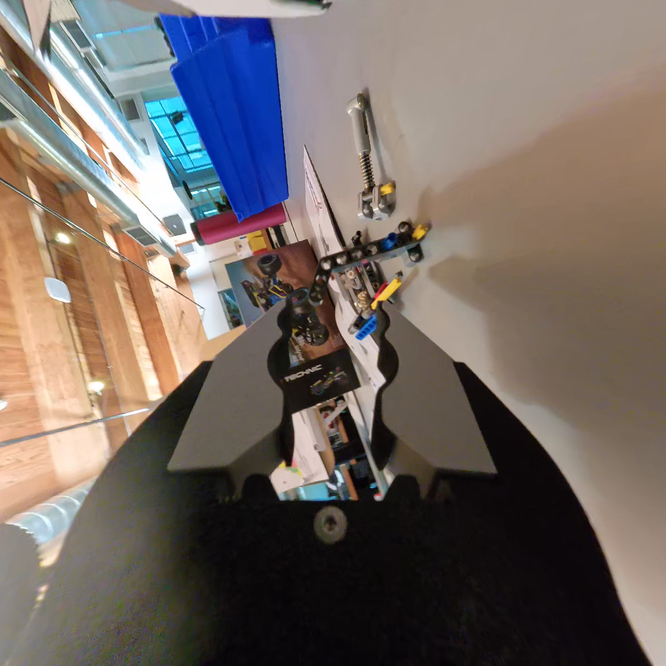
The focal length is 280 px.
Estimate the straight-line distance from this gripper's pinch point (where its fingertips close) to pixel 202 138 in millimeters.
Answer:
312

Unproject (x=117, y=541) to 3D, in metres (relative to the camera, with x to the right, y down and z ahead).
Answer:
(-0.039, 0.038, 0.051)

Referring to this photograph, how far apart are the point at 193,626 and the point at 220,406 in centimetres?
4.5

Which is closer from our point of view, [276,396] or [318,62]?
[276,396]

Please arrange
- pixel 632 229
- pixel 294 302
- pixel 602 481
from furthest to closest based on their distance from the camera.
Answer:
1. pixel 294 302
2. pixel 602 481
3. pixel 632 229

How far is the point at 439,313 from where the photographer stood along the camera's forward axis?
152 millimetres

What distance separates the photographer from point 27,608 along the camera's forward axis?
862 mm

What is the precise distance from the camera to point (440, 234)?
0.422 ft

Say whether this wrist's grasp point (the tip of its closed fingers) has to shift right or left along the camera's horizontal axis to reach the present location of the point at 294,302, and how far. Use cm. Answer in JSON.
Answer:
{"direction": "left", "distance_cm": 6.1}

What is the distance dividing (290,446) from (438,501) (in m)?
0.04

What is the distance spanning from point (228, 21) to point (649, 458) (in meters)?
0.40

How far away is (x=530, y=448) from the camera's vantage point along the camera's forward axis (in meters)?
0.07

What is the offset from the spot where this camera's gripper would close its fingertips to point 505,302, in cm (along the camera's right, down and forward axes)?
(6.5, 0.3, -4.8)

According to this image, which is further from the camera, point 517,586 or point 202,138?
point 202,138

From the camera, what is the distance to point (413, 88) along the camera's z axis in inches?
4.41

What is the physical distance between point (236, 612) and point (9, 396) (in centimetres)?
406.4

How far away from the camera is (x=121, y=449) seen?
0.07m

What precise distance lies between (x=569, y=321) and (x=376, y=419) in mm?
65

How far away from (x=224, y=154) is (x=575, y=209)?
1.328 feet

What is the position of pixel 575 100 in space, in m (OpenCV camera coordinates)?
(0.056, -0.053, 0.064)

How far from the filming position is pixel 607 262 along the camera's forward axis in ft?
0.23

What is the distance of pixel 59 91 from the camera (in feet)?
14.37

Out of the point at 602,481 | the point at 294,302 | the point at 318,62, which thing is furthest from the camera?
the point at 294,302

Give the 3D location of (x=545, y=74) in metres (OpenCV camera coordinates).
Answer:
(0.051, -0.063, 0.068)

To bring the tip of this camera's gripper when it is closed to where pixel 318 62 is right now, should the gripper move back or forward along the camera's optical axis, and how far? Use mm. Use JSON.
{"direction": "forward", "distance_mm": 37}

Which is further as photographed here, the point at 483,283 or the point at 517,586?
the point at 483,283

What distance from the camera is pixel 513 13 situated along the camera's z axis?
7.0 cm
